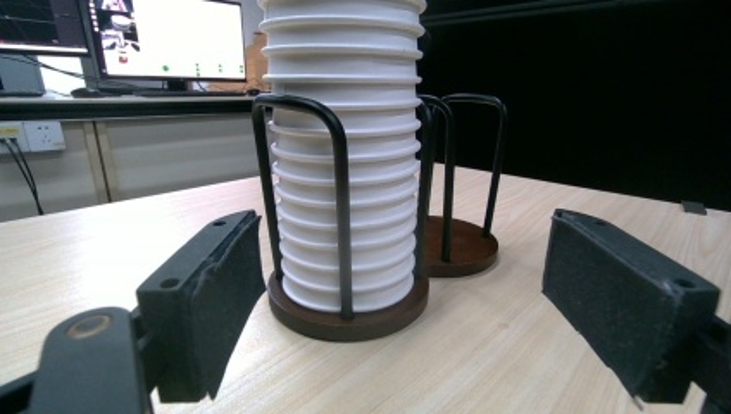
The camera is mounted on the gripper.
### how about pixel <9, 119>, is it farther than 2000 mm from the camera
No

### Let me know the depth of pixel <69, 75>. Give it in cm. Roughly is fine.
About 147 cm from the camera.

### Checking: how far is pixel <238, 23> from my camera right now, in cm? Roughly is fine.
Its depth is about 180 cm.

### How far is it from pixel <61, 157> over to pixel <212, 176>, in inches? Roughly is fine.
That's roughly 20 in.

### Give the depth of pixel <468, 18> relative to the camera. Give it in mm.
That's 1276 mm.

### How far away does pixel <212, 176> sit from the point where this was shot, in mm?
Maybe 1564 mm.

